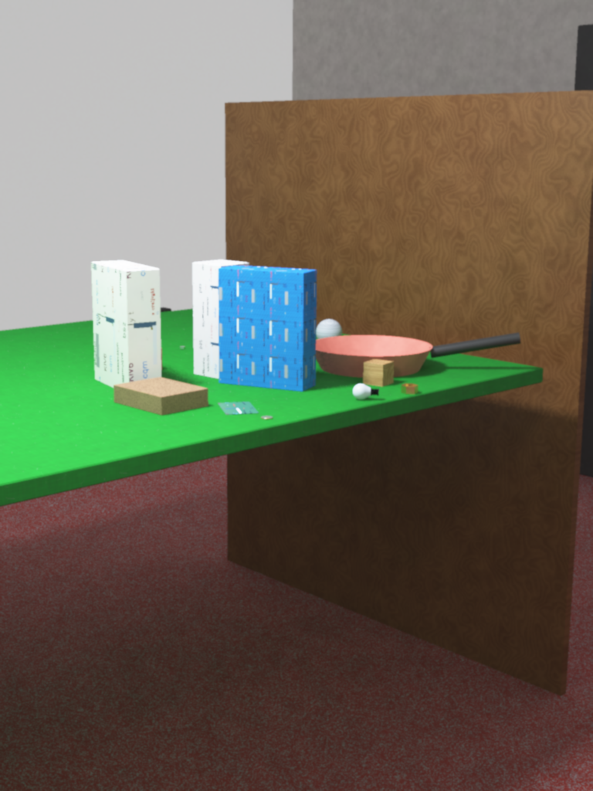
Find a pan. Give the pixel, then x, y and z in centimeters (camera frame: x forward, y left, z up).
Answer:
(391,348), at (230.9, -19.1, 9.4)

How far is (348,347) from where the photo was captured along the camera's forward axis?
2314mm

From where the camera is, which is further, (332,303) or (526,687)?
(332,303)

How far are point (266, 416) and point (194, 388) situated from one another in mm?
143

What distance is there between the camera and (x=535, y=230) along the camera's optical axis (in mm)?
2348

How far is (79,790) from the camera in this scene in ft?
6.873

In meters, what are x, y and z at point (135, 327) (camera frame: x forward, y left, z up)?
(1.944, 0.274, 0.115)

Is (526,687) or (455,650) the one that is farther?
(455,650)

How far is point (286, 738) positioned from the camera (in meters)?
2.286

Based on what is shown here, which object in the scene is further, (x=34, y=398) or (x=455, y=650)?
(x=455, y=650)

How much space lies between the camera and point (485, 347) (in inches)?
86.20

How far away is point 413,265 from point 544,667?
0.936m

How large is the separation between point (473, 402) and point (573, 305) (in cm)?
34.1

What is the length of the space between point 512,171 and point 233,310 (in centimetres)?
72.4

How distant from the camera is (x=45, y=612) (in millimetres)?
2892

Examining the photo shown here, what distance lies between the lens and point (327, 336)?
244.1 centimetres

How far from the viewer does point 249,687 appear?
249.7 cm

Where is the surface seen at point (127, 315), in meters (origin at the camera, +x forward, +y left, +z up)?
(1.932, 0.285, 0.135)

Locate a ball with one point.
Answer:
(328, 329)
